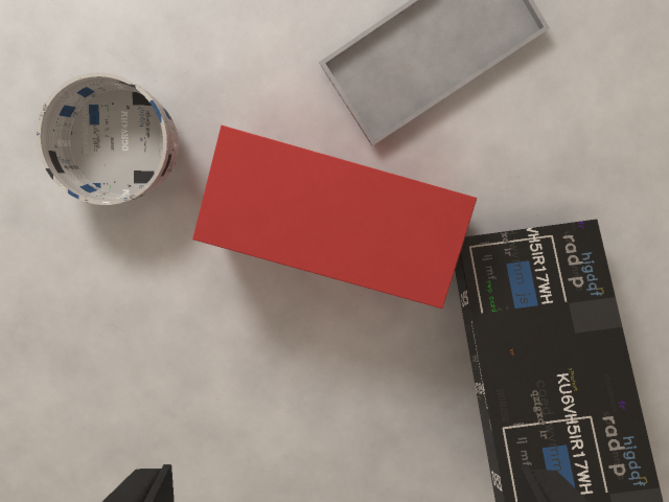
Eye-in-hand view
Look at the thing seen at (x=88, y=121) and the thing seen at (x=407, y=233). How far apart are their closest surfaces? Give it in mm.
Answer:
45 millimeters.
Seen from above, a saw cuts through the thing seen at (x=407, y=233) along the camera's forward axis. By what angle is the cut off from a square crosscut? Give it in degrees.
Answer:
16 degrees.
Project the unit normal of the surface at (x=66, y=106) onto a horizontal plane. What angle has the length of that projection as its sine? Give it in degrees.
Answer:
85 degrees.
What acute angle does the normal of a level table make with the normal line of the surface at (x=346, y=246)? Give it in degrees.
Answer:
0 degrees.
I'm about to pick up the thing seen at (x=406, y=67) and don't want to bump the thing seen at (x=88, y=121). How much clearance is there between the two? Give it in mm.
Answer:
136 millimeters.
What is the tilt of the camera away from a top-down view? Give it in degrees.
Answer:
8 degrees.
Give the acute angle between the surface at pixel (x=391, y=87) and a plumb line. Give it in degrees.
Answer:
90 degrees.
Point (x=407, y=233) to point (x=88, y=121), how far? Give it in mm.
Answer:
297 millimeters.
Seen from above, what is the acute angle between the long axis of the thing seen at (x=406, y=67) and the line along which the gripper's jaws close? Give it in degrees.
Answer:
33 degrees.
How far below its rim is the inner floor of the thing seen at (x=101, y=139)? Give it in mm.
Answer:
46 millimeters.
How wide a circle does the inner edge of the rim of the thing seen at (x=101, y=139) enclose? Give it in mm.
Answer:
98 millimeters.
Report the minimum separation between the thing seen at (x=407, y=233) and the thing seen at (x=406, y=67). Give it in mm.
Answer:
20 millimeters.
